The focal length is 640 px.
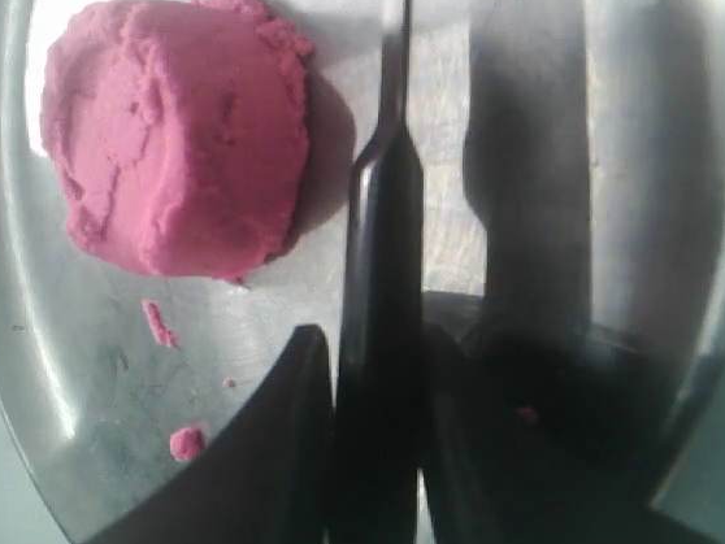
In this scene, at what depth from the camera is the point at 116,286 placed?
0.19 metres

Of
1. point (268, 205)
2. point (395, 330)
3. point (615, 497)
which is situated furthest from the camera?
point (268, 205)

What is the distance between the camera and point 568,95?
10.8 cm

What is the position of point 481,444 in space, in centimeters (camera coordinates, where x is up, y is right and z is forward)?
(-2.1, 1.4, 8.0)

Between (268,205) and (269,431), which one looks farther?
(268,205)

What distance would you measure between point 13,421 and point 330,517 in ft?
0.51

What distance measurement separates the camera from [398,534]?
0.332 feet

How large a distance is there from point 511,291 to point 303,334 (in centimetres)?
3.8

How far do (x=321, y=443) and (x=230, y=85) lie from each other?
2.84 inches

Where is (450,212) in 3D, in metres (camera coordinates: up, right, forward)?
(0.011, 0.017, 0.123)

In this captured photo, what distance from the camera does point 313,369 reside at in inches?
4.06

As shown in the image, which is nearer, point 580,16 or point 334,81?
point 580,16

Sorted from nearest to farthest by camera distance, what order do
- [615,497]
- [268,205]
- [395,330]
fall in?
[615,497], [395,330], [268,205]

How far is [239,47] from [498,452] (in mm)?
97

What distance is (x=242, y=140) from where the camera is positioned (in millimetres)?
129

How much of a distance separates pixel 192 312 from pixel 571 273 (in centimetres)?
10.4

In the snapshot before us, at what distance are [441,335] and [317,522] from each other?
3.6cm

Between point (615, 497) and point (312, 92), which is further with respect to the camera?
point (312, 92)

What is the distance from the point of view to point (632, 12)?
0.326ft

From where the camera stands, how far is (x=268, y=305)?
157 mm

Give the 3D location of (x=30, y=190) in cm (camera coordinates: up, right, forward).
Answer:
(2.8, -11.4, 22.0)

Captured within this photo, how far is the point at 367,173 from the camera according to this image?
3.98 inches

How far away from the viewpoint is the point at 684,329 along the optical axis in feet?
0.33
